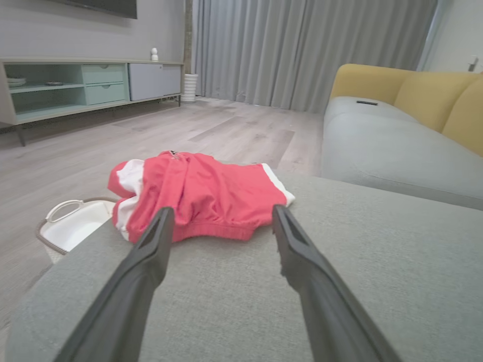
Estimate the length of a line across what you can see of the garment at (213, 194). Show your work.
Actual span ~ 26.5 cm
Edge pixels: (120, 197), (292, 193)
Span in pixels = sqrt((292 - 120)**2 + (197 - 193)**2) = 172 px
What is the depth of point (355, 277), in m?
0.270
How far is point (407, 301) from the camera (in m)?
0.244
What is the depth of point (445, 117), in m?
1.422
